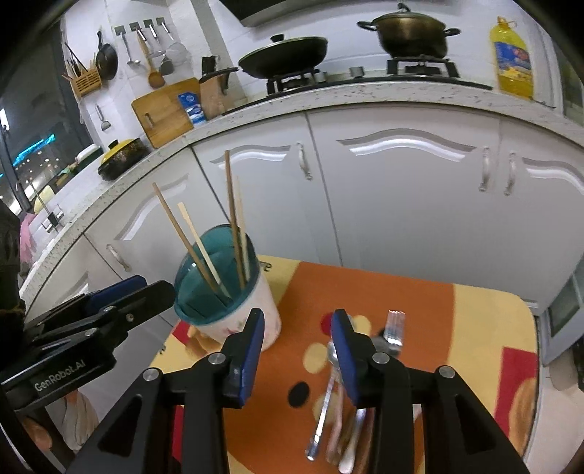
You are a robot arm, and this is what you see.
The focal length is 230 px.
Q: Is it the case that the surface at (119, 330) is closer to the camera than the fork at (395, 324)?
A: Yes
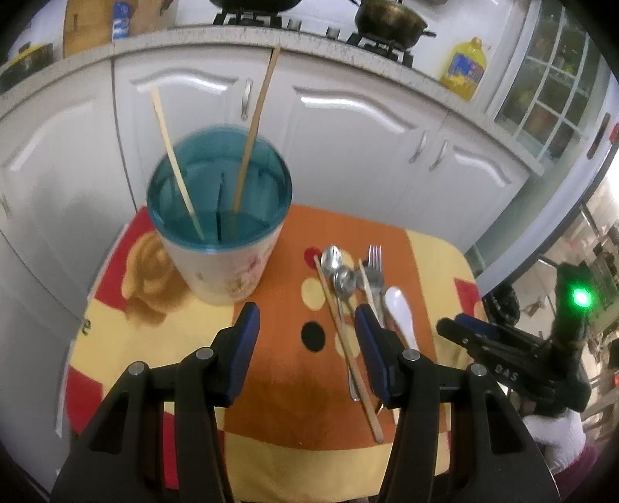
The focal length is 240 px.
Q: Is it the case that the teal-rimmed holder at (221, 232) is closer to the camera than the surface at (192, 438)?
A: No
